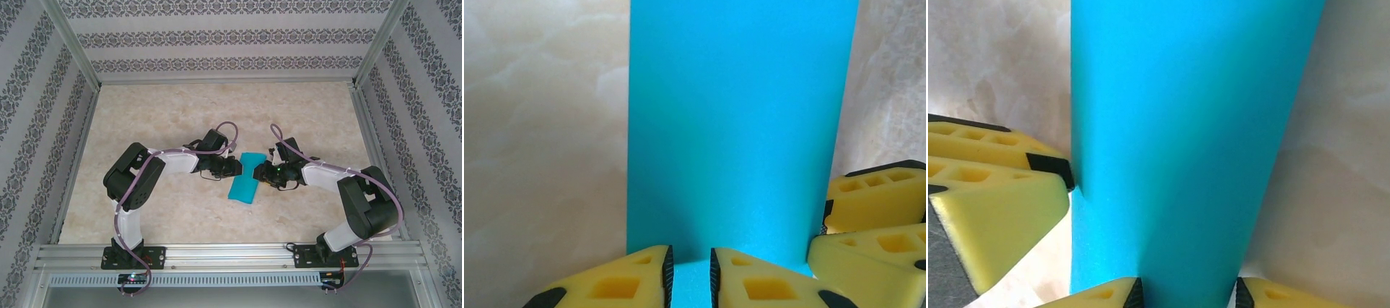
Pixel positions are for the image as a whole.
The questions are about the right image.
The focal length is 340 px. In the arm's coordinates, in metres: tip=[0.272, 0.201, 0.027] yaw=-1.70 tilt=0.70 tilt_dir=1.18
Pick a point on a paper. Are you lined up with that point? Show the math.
Paper: at (1188, 129)
Going straight down, the gripper lands at: (1190, 293)
Error right in the image ≈ 0.004 m
Error up in the image ≈ 0.048 m
Image right, in the arm's axes = (cos(yaw), sin(yaw)) = (cos(-1.70), sin(-1.70)) = (-0.129, -0.992)
Image up, in the arm's axes = (-sin(yaw), cos(yaw)) = (0.992, -0.129)
Move = error right × image right + error up × image up = 0.004 × (-0.129, -0.992) + 0.048 × (0.992, -0.129) = (0.047, -0.010) m
Goal = tip + move = (0.272, 0.201) + (0.047, -0.010) = (0.319, 0.191) m
Distance to move = √(0.047² + (-0.010)²) = 0.048 m
Lined up (within 0.02 m)? 0.048 ≥ 0.02, so no
